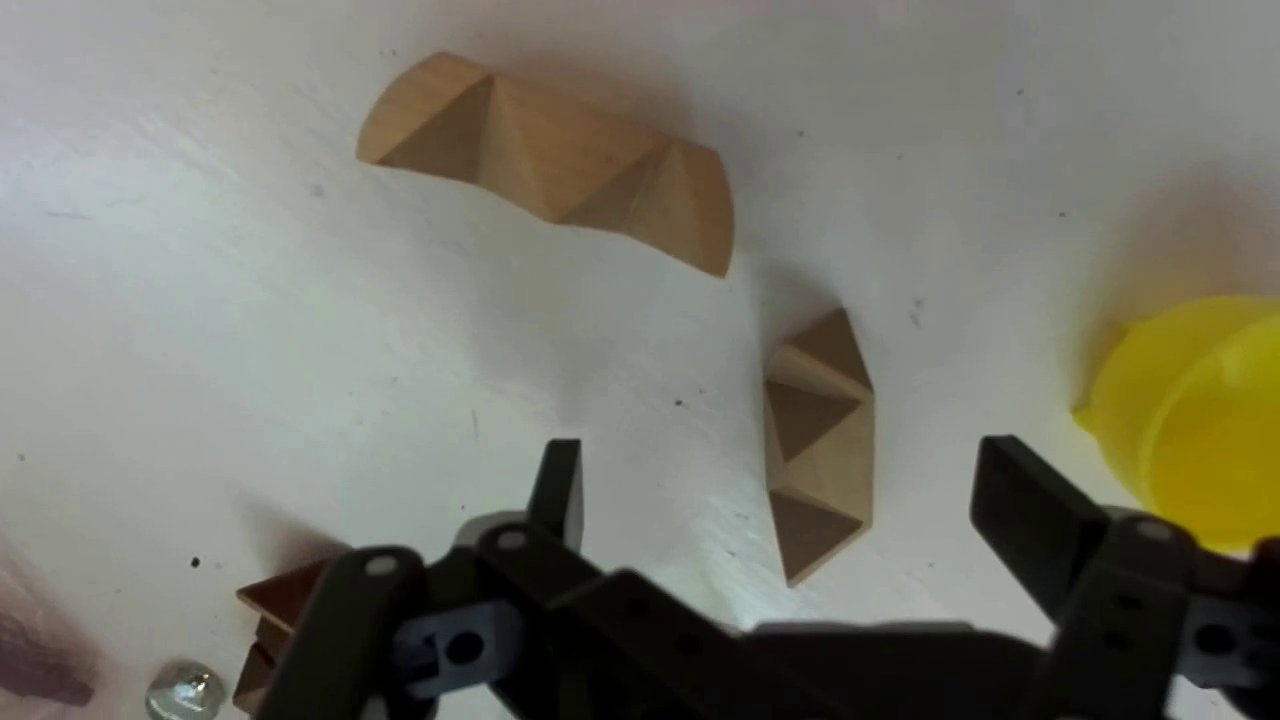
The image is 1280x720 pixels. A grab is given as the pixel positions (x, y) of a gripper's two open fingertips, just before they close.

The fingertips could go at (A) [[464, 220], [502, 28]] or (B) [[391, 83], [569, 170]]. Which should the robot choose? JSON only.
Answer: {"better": "A", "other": "finger_hits_object"}

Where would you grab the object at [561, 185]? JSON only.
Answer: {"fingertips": [[533, 261], [600, 43]]}

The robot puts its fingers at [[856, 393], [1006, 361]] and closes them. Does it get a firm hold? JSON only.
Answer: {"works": false, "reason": "finger_hits_object"}

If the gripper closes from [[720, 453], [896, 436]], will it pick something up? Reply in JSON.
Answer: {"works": true}

